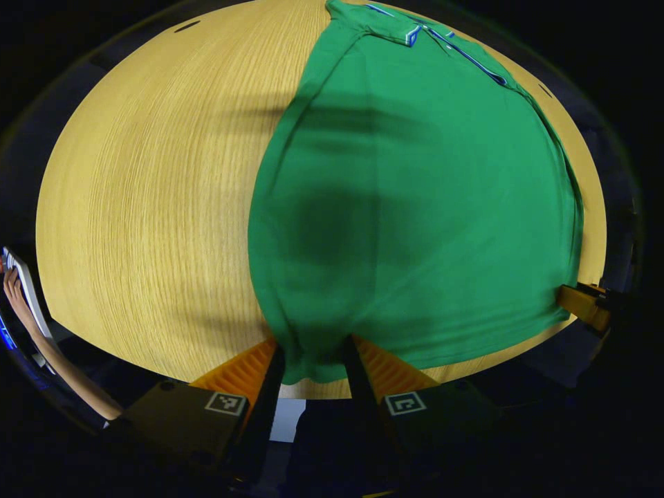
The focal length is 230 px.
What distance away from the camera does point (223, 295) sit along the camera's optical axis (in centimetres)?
14.0

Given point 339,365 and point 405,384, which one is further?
point 339,365

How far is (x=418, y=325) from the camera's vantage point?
15.4 cm

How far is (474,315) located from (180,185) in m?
0.265

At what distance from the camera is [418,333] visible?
0.155 meters

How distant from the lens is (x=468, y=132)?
0.438 feet

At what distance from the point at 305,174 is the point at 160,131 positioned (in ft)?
0.449

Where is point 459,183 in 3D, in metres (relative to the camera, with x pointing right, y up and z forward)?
(0.097, 0.056, 0.141)

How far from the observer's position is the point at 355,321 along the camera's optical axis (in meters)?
0.147

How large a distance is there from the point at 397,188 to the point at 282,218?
7.8 centimetres

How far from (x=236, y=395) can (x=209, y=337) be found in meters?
0.099

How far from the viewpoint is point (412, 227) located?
143 millimetres

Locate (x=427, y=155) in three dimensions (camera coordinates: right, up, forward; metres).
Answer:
(0.070, 0.077, 0.136)

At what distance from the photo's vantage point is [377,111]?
12.8 cm

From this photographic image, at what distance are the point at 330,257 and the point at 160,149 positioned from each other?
16.7 cm

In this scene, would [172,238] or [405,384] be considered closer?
[405,384]

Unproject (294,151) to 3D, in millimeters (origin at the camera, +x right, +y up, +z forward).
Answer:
(-24, 73, 131)

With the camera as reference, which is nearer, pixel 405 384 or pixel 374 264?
pixel 405 384

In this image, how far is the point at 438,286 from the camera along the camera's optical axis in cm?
15.1

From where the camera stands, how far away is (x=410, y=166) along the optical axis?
0.447ft

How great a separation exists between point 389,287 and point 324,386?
0.119 m
